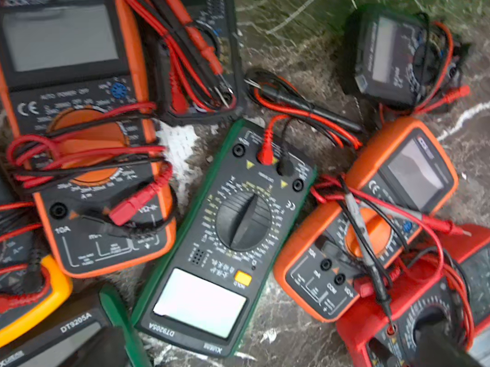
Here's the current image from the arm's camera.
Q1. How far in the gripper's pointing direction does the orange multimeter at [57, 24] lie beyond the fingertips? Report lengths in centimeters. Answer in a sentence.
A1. Depth-wise, along the approach, the orange multimeter at [57, 24] lies in front of the fingers by 13.4 cm.

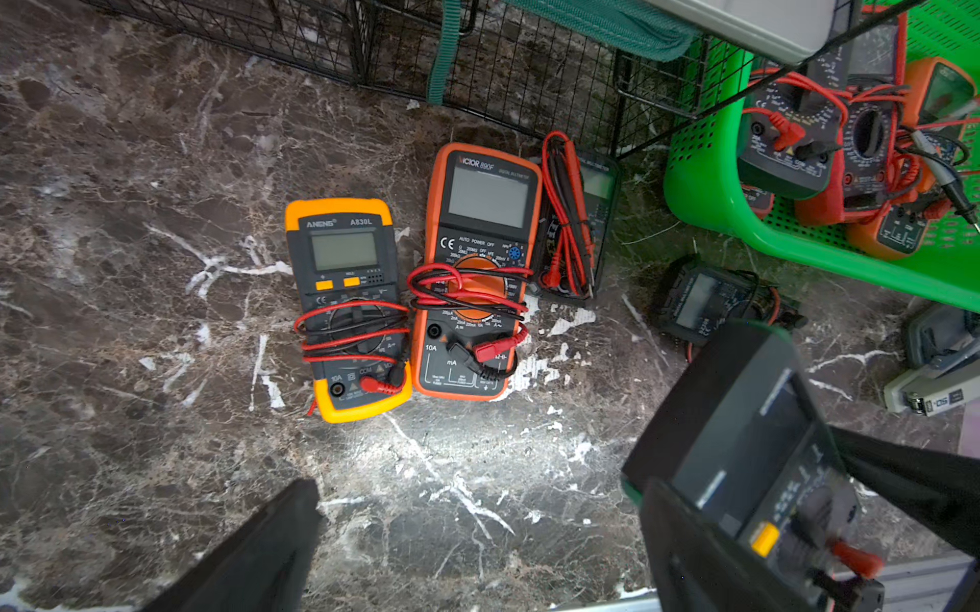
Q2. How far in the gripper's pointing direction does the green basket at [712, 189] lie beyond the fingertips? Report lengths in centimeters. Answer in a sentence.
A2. Depth-wise, along the approach, the green basket at [712, 189] lies in front of the fingers by 18.6 cm.

